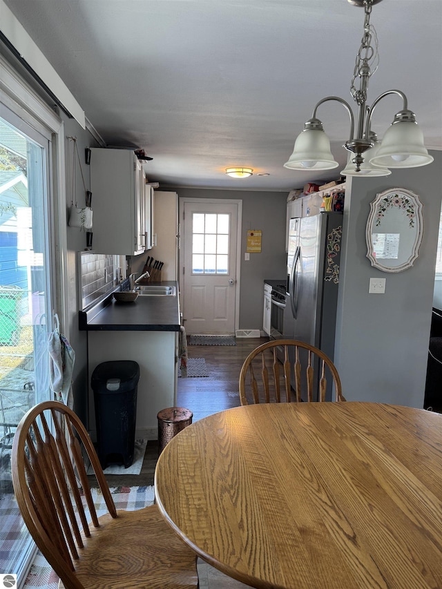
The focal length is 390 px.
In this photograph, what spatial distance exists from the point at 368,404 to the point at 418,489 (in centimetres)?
61

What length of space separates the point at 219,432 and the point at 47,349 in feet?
3.80

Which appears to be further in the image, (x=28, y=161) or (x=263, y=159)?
(x=263, y=159)

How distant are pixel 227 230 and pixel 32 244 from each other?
421 cm

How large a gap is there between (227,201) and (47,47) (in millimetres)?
4261

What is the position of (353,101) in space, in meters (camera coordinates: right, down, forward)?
(0.75, -1.09, 2.22)

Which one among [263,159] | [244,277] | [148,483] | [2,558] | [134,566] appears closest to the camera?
[134,566]

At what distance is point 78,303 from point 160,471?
1.69 m

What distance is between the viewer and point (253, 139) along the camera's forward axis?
9.94 feet

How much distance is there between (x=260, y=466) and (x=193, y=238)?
16.2 ft

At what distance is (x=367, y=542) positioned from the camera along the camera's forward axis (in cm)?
84

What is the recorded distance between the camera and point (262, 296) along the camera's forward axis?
6.01 meters

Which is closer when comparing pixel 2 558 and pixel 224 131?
pixel 2 558

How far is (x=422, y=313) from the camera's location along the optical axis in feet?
10.5

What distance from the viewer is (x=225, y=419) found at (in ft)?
4.75

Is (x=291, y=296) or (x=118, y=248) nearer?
(x=118, y=248)

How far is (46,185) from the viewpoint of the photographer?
200 cm

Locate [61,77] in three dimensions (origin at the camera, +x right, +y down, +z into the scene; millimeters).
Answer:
(-774, -1055, 1912)

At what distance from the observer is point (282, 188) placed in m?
5.64

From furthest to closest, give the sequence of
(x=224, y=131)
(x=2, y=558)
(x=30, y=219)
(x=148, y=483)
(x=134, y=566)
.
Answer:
(x=224, y=131) → (x=148, y=483) → (x=30, y=219) → (x=2, y=558) → (x=134, y=566)

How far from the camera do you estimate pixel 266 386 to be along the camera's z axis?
185cm

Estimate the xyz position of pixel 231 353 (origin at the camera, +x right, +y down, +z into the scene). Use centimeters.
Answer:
(14, 77, 507)

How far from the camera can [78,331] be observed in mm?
2545
